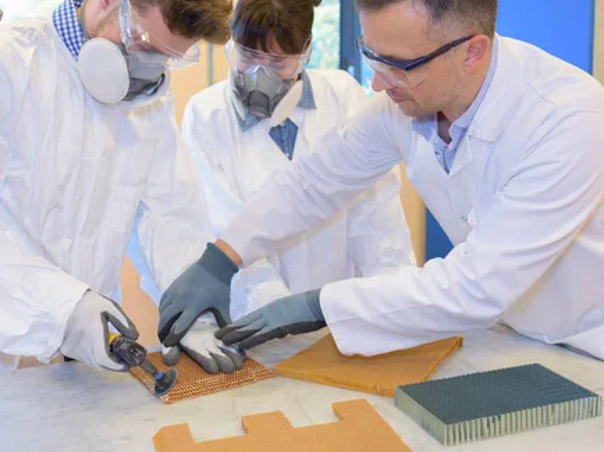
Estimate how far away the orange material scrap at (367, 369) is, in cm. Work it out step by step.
Edges: (274, 366), (438, 368)
Real span ≈ 28.5 cm
Span in pixels = sqrt((438 - 274)^2 + (368 - 366)^2) = 164 px
Focal length ≈ 720 px
Distance from the camera = focal length * real span / span in pixels = 720 * 28.5 / 164 = 125.1 cm
